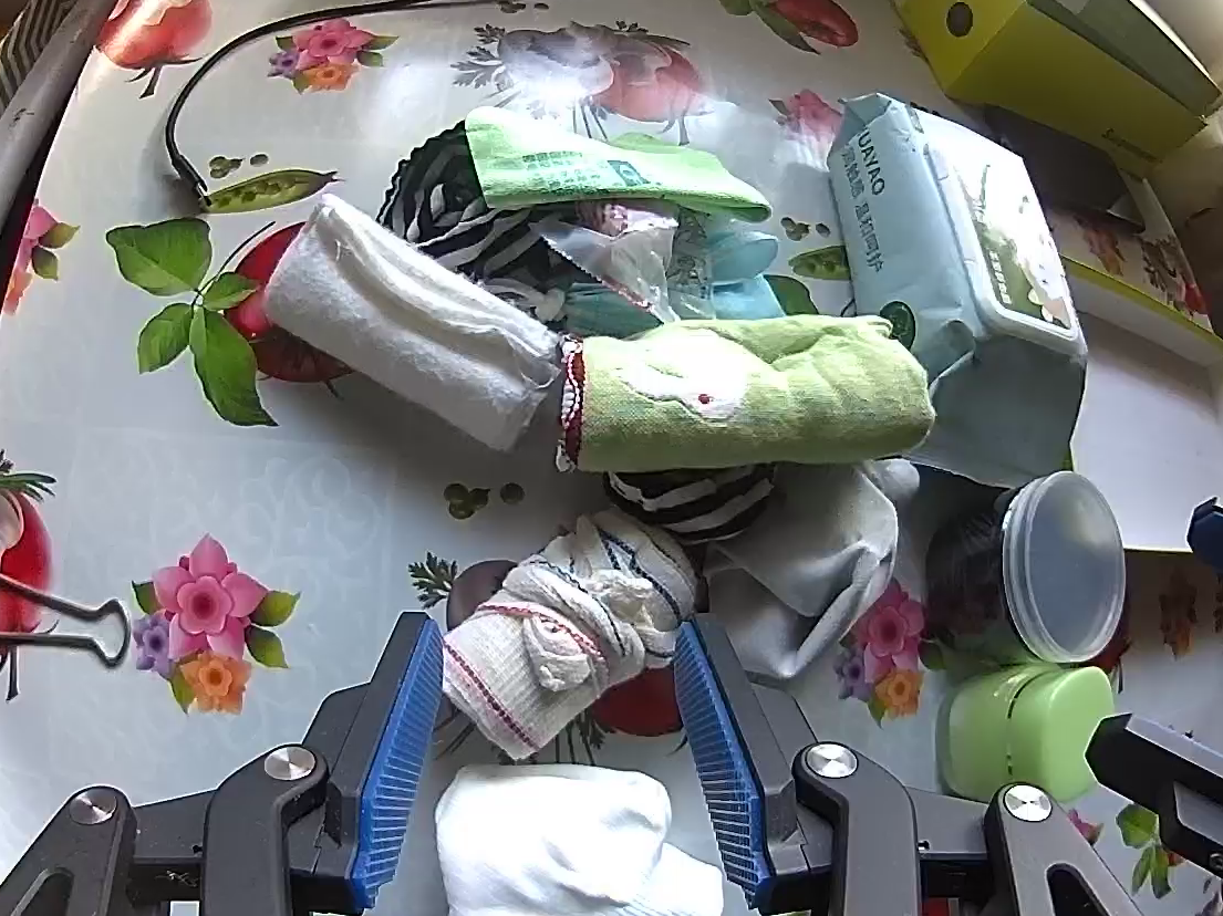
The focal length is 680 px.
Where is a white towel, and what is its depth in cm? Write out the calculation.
Location: (350, 288)
Endpoints: (381, 384), (450, 272)
Span in pixels = sqrt((450 - 381)**2 + (384 - 272)**2) = 132 px
True span ~ 4.2 cm
Distance from the camera = focal length * true span / span in pixels = 680 * 4.2 / 132 = 21.6 cm
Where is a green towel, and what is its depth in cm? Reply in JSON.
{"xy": [793, 388], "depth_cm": 18.3}
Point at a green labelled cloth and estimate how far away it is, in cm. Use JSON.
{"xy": [529, 163], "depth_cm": 21.0}
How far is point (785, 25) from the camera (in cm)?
32.9
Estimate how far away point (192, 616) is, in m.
0.196
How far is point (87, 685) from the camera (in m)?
0.182
